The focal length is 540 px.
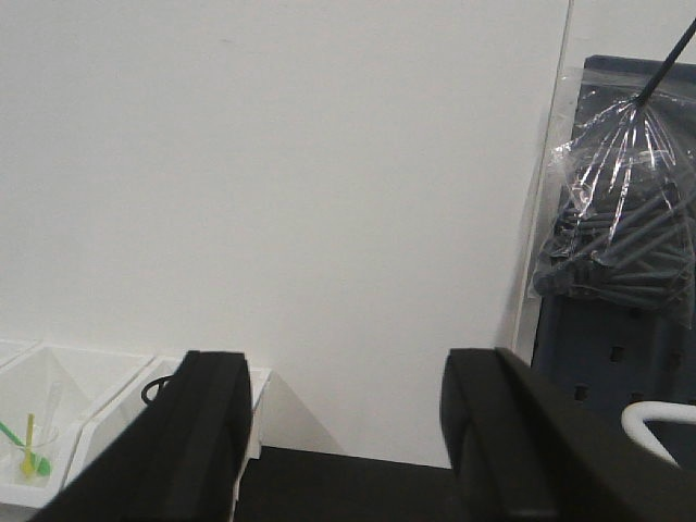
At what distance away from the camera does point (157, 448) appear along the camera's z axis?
0.081m

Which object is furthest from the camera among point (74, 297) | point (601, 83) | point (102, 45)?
point (74, 297)

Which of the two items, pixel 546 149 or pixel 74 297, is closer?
pixel 546 149

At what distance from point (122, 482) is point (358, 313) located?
0.640 meters

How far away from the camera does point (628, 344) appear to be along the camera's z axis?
0.662 m

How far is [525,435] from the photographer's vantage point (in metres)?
0.088

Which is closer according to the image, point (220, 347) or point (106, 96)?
point (106, 96)

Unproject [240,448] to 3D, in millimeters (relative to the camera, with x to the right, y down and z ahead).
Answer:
(-21, 40, 105)

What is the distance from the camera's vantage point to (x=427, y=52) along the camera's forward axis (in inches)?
25.60

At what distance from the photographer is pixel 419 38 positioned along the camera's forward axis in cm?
64.8

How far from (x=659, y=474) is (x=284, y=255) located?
25.28 inches

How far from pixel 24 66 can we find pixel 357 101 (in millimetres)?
418

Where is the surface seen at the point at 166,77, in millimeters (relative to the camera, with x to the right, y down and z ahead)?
(-223, -206, 670)

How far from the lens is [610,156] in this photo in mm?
606

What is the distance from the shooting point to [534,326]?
0.682 meters

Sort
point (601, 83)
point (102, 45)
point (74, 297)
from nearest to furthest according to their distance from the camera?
point (601, 83) → point (102, 45) → point (74, 297)

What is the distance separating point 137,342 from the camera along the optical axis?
2.402 feet

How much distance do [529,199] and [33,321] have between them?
2.214ft

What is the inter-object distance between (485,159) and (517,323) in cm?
21.3

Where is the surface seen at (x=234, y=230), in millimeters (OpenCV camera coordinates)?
(-146, -18, 699)

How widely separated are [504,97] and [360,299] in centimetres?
30.9

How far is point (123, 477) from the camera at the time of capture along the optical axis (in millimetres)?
74
